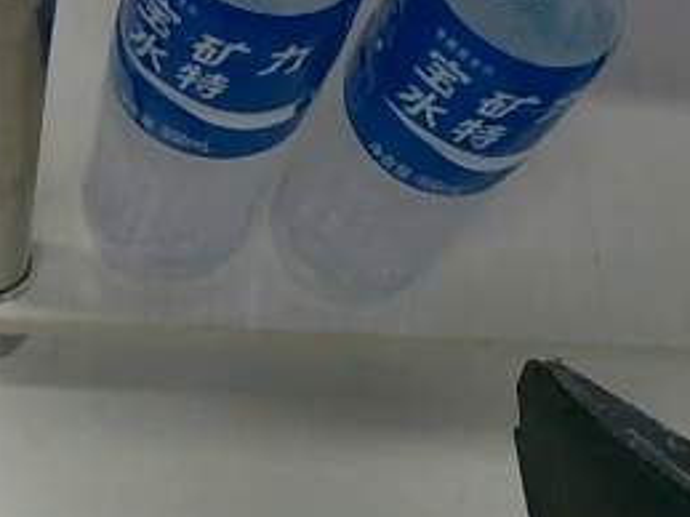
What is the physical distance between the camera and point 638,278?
0.456 m

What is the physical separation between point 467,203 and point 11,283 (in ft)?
0.531

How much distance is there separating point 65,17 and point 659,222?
10.67 inches

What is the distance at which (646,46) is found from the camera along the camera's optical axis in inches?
20.27

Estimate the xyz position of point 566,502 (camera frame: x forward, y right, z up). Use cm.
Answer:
(13.0, 2.7, -3.0)

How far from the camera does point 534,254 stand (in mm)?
445

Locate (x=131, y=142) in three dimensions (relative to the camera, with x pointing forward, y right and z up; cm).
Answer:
(31.5, -6.5, 3.5)

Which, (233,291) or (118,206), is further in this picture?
(233,291)

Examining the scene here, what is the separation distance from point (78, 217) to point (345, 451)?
0.155m

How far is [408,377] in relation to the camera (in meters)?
0.476

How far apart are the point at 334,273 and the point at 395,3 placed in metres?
0.127

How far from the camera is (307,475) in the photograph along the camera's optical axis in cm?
44.2

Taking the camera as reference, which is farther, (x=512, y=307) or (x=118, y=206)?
(x=512, y=307)

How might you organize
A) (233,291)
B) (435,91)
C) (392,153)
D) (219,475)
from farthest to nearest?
(219,475) > (233,291) > (392,153) > (435,91)

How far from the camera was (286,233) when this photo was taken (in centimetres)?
38.9

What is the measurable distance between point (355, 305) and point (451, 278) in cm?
4.4

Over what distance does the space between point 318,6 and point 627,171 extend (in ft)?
0.851

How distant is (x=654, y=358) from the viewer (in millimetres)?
452

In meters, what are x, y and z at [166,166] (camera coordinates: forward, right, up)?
(0.318, -0.055, 0.028)

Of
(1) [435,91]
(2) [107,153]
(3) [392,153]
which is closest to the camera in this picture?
(1) [435,91]

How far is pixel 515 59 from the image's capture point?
0.884 ft

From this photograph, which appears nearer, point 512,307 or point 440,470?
point 512,307

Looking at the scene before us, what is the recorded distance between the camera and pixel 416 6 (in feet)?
0.912
